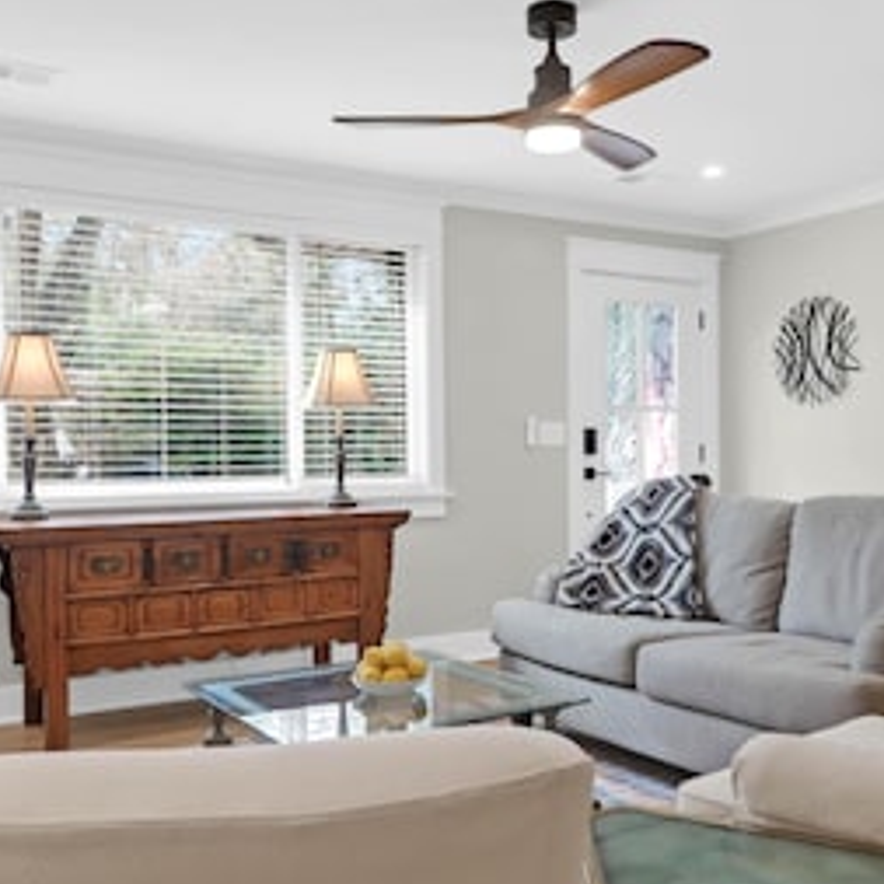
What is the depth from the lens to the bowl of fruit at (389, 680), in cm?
303.7
